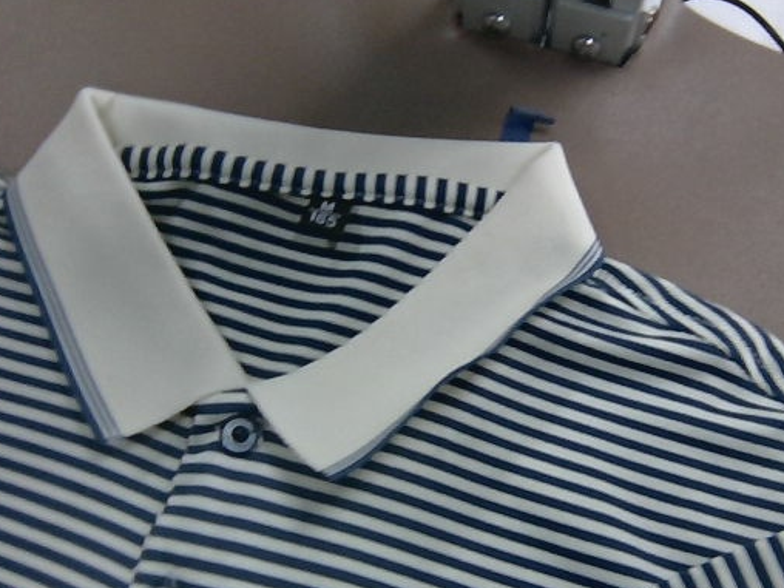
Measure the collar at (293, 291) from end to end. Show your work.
Real size ≈ 15.7 cm
Edges: (27, 260), (520, 319)
Apparent size = √((520 − 27)² + (319 − 260)²) = 497 px
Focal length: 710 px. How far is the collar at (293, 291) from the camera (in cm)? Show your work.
Distance from the camera = focal length × real size / apparent size = 710 × 15.7 / 497 = 22.4 cm
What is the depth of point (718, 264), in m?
0.24
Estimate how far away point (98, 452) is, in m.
0.21
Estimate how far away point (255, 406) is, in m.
0.21
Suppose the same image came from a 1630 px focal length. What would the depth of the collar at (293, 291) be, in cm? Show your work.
Distance from the camera = focal length × real size / apparent size = 1630 × 15.7 / 497 = 51.5 cm
